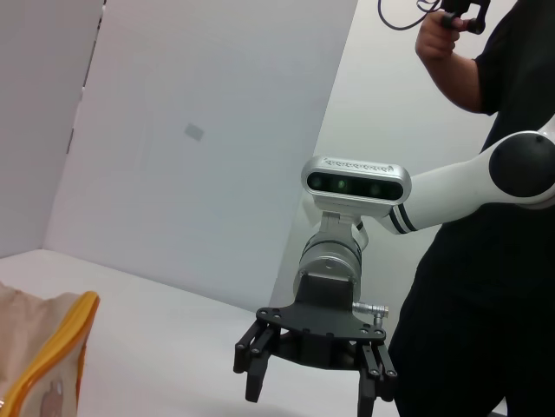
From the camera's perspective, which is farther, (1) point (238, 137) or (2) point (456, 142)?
(2) point (456, 142)

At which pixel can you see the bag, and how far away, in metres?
[48, 356], 0.271 metres

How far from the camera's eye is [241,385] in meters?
0.593

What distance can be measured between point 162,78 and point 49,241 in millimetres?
337

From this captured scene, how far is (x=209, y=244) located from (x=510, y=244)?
461 millimetres

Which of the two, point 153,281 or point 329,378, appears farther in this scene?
point 153,281

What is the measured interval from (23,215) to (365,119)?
1012 mm

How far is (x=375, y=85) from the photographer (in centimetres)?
154.9

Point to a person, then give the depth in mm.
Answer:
(486, 261), 767 mm

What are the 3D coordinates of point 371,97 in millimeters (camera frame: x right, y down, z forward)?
(292, -332, 1552)

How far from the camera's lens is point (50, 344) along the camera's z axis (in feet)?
0.928

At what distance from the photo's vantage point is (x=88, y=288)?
0.770 m

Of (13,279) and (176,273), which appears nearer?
(13,279)

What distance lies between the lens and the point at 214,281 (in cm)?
89.1

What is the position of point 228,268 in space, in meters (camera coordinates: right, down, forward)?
(-0.073, 0.097, 0.888)

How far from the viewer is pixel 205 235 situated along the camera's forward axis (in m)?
0.889

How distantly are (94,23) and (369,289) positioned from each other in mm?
1235

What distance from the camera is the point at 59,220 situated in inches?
35.71

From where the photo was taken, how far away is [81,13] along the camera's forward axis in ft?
2.719
